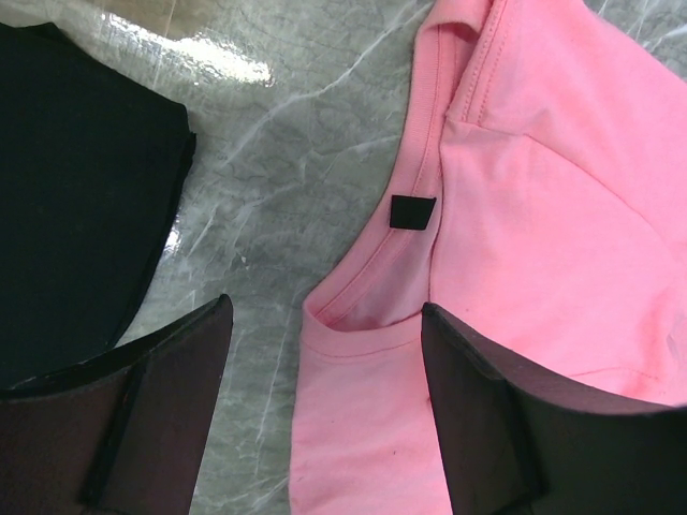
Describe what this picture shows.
Two dark gripper fingers are over a pink garment with a small black tag, lying on a shiny grey marbled surface beside a piece of folded black cloth.

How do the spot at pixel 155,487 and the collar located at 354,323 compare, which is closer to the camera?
spot at pixel 155,487

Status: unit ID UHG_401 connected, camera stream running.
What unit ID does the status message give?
The unit ID is UHG_401.

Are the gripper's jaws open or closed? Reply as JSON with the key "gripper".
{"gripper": "open"}

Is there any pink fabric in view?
Yes, there is.

